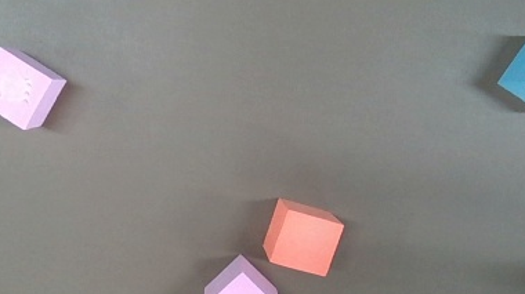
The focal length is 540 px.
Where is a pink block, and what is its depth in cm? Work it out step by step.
Pixel: (18, 89)
Edge pixels: (3, 116), (35, 60)
Size in pixels = sqrt((35 - 3)**2 + (116 - 60)**2) = 64 px
True size ~ 6.7 cm
Depth = focal length * true size / size in pixels = 540 * 6.7 / 64 = 56.5 cm
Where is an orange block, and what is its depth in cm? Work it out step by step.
Pixel: (304, 233)
Edge pixels: (270, 227), (334, 248)
Size in pixels = sqrt((334 - 270)**2 + (248 - 227)**2) = 67 px
True size ~ 7.0 cm
Depth = focal length * true size / size in pixels = 540 * 7.0 / 67 = 56.4 cm
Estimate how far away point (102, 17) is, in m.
0.581
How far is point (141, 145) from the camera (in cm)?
60.5
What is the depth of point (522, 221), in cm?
61.1
